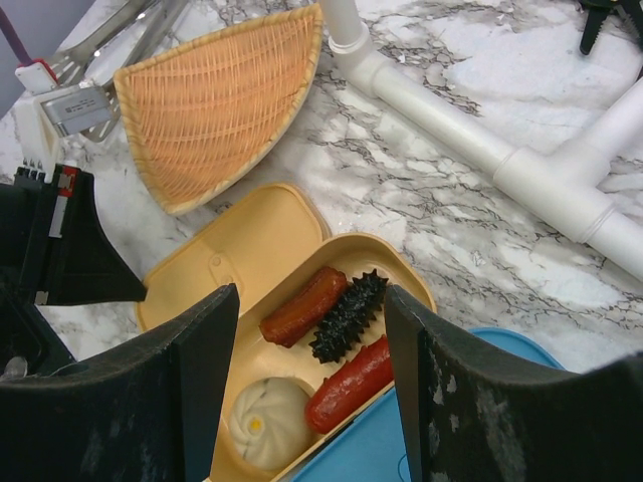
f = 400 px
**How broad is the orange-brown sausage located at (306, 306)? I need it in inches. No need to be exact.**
approximately 1 inch

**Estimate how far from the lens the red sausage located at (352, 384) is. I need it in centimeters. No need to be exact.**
approximately 25 centimeters

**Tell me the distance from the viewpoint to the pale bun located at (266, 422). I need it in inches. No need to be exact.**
approximately 10 inches

